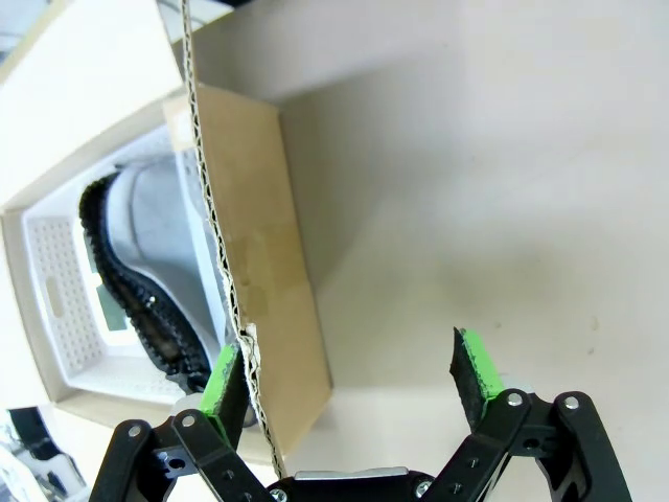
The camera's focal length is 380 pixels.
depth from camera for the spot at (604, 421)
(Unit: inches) 9.4
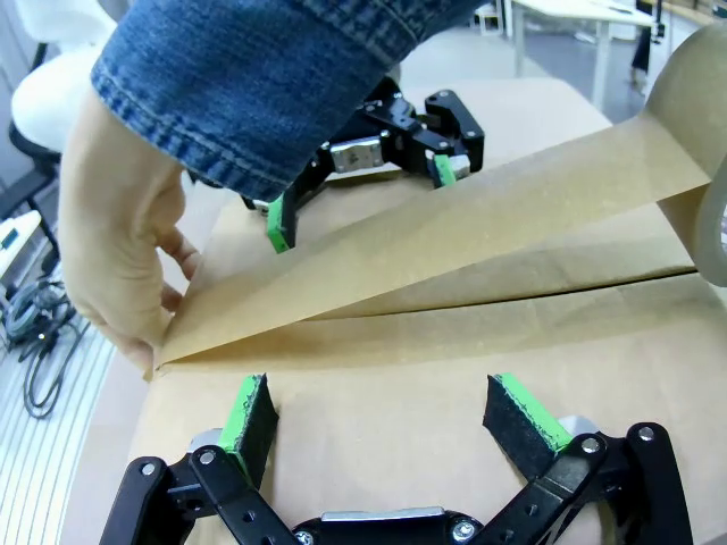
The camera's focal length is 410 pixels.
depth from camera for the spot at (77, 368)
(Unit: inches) 20.5
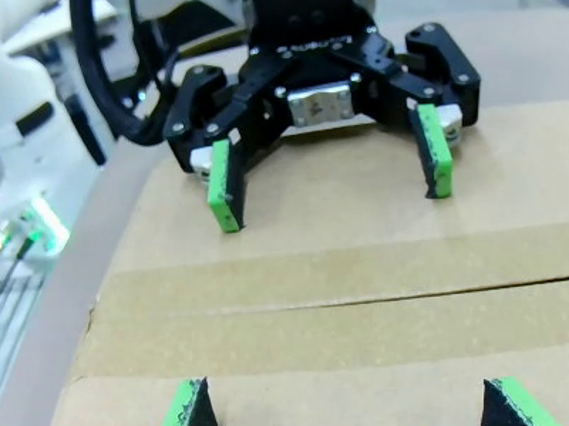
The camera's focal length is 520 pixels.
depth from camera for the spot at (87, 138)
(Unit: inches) 74.8
